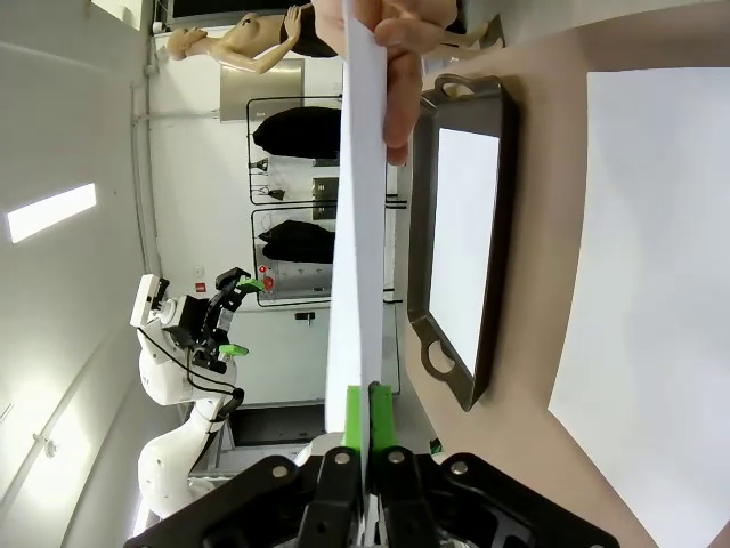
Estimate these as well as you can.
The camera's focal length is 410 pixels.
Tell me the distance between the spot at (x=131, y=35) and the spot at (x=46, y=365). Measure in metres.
3.037
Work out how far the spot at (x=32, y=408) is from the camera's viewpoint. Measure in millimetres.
1659
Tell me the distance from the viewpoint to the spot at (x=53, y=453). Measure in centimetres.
171.3
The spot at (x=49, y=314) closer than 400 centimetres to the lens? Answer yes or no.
yes
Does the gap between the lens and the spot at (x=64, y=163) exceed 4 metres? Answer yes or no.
no
